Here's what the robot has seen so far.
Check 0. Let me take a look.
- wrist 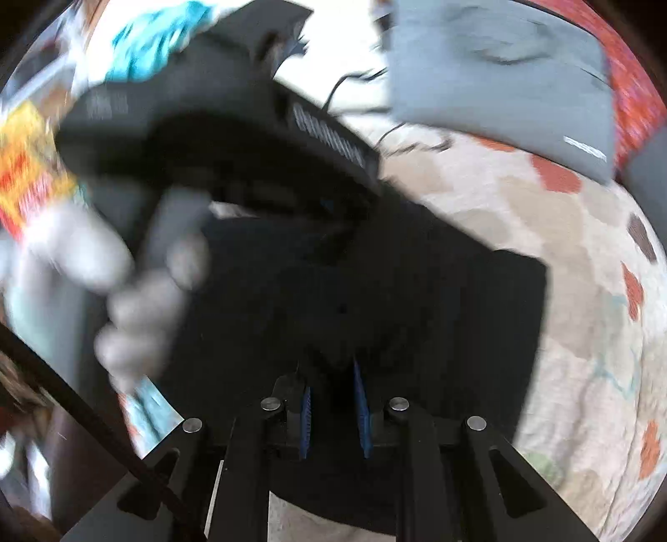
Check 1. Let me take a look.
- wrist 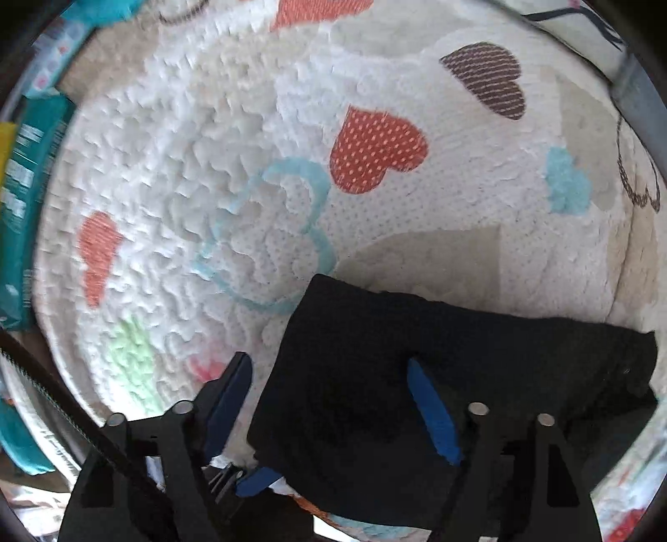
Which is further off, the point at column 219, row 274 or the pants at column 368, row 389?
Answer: the point at column 219, row 274
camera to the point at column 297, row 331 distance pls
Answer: around 13.4 centimetres
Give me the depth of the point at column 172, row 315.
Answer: around 15.8 centimetres
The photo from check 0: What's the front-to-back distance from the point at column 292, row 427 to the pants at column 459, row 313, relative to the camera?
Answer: around 7.4 centimetres
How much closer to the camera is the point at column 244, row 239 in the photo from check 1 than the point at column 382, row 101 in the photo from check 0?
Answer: 18.5 centimetres
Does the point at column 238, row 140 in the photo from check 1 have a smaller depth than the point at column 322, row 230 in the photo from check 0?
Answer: yep
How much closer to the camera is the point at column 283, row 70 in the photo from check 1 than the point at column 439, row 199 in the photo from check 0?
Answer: 8.6 centimetres
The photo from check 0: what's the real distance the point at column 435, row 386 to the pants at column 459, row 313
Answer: around 4.9 centimetres
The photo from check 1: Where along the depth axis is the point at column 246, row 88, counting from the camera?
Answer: around 13.9 centimetres
